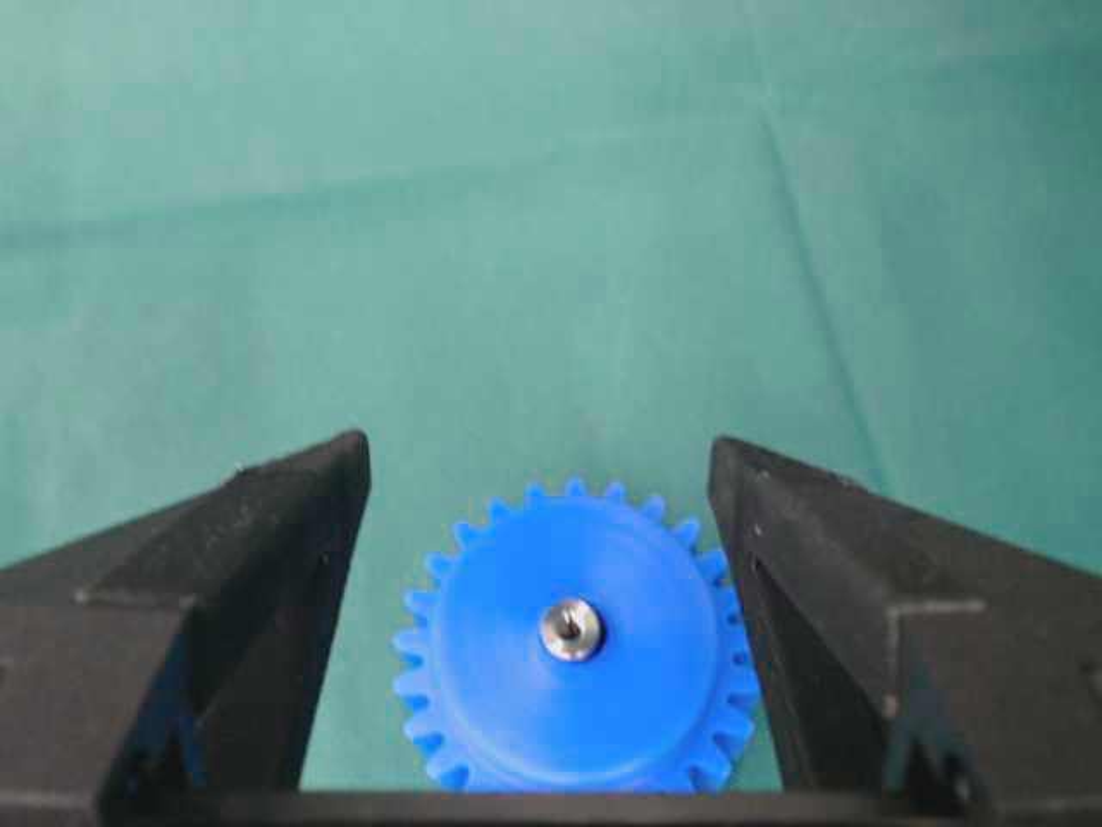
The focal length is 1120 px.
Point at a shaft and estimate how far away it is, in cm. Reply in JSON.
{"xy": [572, 629], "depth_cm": 22.3}
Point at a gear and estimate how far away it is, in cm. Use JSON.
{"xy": [515, 681], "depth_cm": 22.2}
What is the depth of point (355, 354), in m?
0.308
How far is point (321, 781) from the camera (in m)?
0.259
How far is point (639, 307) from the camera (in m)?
0.310
